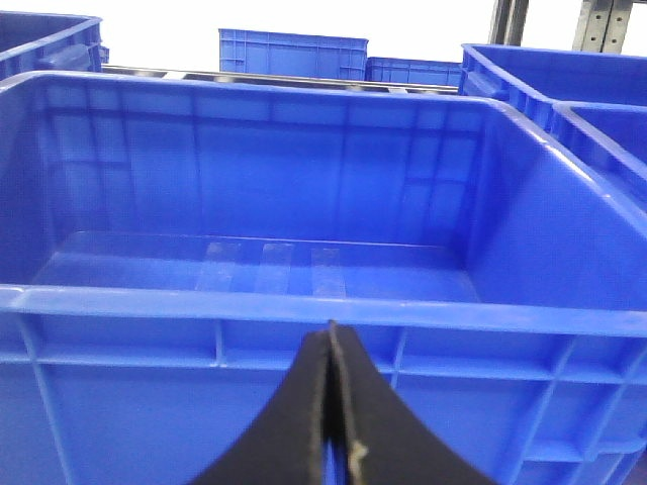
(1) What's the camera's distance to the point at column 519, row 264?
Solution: Around 0.39 metres.
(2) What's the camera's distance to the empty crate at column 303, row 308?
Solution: Around 0.18 metres.
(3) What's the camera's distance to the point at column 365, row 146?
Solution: Around 0.47 metres.
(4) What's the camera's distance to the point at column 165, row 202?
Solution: Around 0.49 metres.
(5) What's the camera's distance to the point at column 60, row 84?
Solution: Around 0.44 metres.
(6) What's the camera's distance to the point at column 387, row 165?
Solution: Around 0.48 metres.
